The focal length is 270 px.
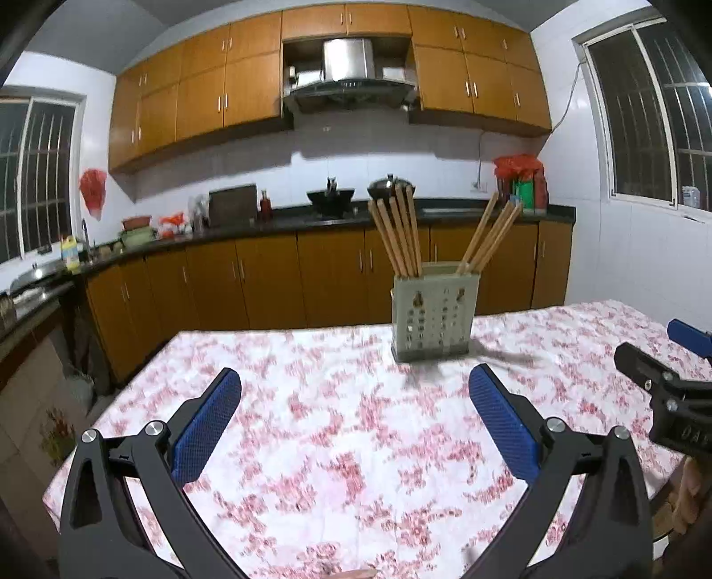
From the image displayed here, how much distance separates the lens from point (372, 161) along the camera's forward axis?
1930 millimetres

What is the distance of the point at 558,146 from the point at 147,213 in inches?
140.62

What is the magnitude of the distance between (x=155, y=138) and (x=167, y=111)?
22.8 centimetres

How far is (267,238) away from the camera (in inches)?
59.52

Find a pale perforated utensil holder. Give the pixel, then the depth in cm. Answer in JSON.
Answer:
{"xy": [434, 312], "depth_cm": 40.4}

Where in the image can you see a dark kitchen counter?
(289, 221)

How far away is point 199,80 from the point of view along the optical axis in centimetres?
131.7

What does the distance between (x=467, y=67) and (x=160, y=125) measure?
2293 mm

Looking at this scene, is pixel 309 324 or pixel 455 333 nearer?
pixel 455 333

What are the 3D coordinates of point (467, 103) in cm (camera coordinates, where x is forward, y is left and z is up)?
(146.0, -77.3, 127.4)

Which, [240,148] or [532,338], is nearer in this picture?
[532,338]

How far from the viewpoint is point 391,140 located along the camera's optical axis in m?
1.880

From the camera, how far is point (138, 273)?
4.736 feet

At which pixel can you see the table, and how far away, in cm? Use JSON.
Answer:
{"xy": [312, 446], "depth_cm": 27.6}

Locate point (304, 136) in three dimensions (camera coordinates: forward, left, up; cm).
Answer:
(185.5, 38.7, 116.8)

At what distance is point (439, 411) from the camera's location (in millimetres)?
316

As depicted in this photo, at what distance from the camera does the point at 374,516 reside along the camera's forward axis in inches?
7.31

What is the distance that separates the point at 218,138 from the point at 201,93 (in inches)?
16.06

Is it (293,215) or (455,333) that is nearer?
(455,333)

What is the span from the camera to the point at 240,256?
60.56 inches
